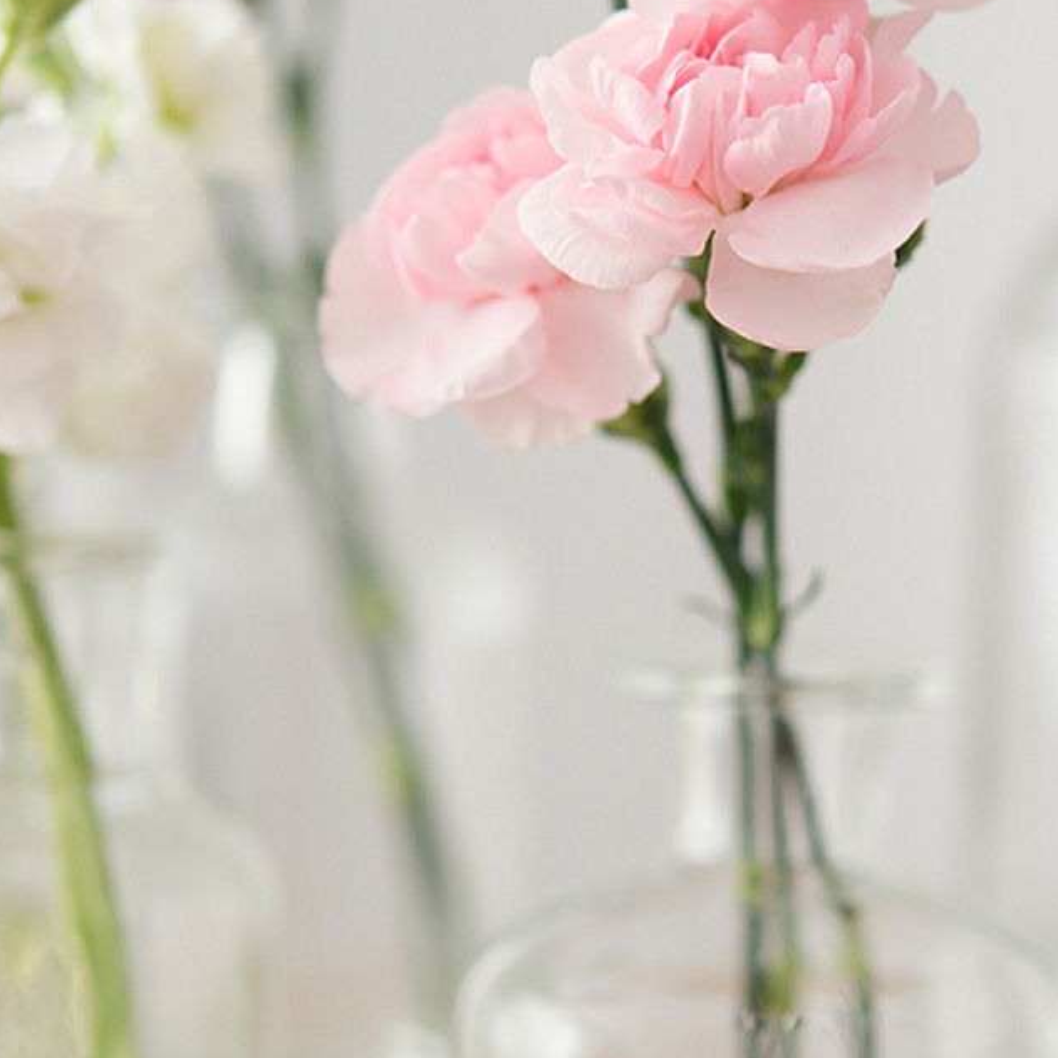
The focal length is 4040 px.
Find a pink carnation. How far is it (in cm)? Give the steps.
Position in the image: (746, 163)
Edge pixels: (557, 146), (963, 168)
Apparent size = √((963 − 557)² + (168 − 146)²) = 407 px
Real size ≈ 4.7 cm
Distance = focal length × real size ÷ apparent size = 4040 × 4.7 ÷ 407 = 46.7 cm
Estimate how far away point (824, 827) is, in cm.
54.9
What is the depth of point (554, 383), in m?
0.48
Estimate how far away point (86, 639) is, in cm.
56.0
